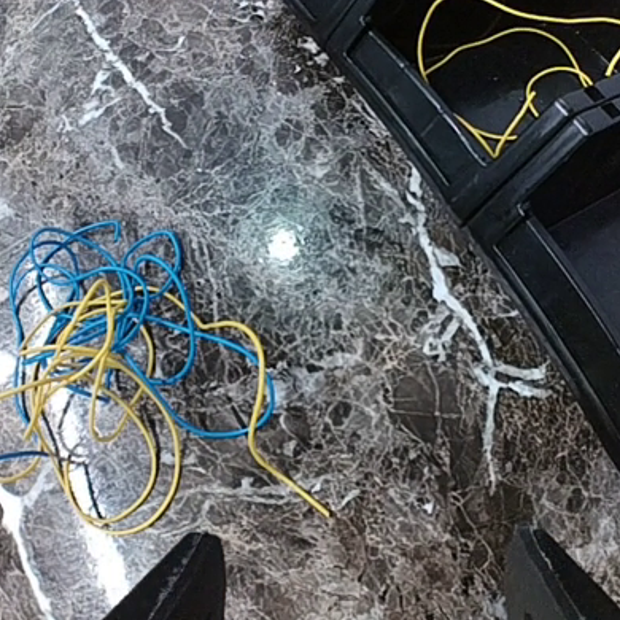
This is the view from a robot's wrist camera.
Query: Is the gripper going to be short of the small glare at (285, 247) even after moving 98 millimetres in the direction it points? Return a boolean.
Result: True
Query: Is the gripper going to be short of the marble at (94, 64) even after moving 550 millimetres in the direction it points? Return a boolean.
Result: False
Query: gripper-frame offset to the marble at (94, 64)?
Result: Left by 16.9 centimetres, up by 8.5 centimetres, forward by 26.1 centimetres
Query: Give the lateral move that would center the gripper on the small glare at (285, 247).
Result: Left by 3.7 centimetres
